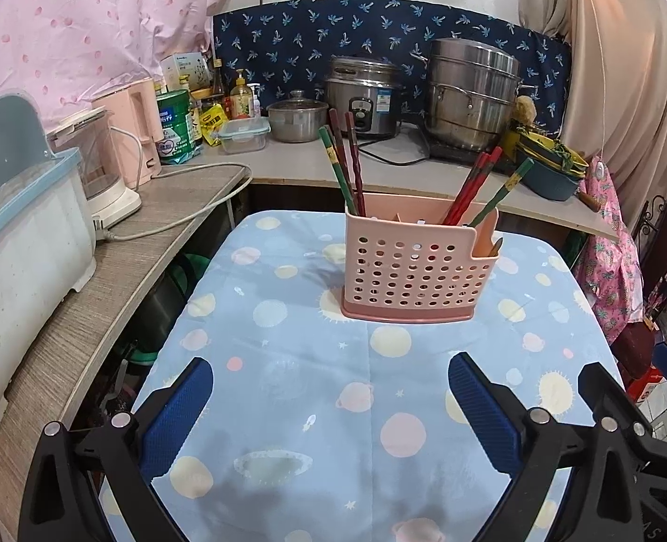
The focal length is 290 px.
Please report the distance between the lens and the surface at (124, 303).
The surface at (124, 303) sits about 291 millimetres away.
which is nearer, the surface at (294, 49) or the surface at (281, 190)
The surface at (281, 190) is closest.
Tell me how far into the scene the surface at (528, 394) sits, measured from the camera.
Roughly 273 millimetres.
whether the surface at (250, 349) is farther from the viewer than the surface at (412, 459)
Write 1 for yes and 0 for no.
1
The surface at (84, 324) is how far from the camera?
260 millimetres.
